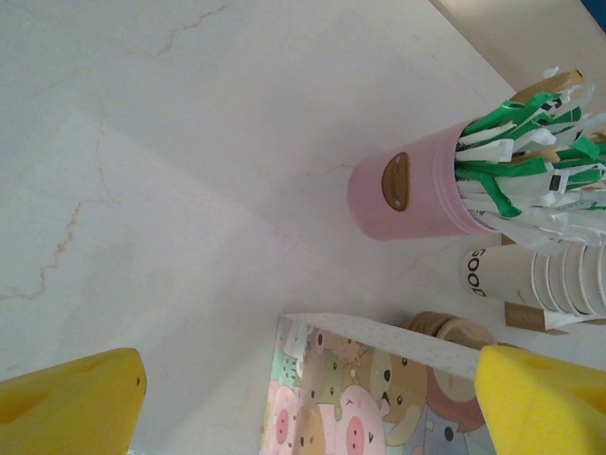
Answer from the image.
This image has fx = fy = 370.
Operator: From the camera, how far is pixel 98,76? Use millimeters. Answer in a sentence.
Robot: Measured from the camera, pixel 98,76 is 328 mm away.
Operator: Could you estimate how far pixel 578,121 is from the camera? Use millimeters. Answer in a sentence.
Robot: In this image, the depth of pixel 578,121 is roughly 266 mm.
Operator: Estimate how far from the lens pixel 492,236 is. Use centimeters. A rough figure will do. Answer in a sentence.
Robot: Pixel 492,236 has a depth from the camera of 55 cm.
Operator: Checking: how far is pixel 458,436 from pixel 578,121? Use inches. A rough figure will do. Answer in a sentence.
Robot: Pixel 578,121 lies at a distance from pixel 458,436 of about 9 in.
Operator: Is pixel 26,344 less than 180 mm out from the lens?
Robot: Nope.
